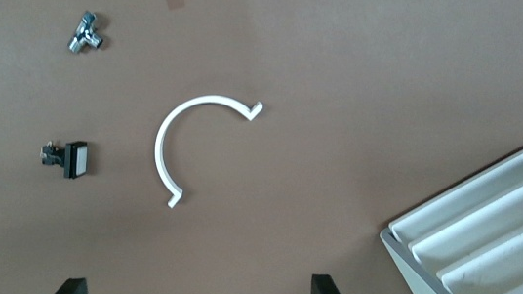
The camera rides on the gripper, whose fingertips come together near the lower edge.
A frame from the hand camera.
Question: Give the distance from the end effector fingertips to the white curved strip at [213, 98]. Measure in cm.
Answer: approx. 39.1 centimeters

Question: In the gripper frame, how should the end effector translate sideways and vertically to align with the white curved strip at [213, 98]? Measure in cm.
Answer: 0.8 centimeters to the left; 9.0 centimeters up

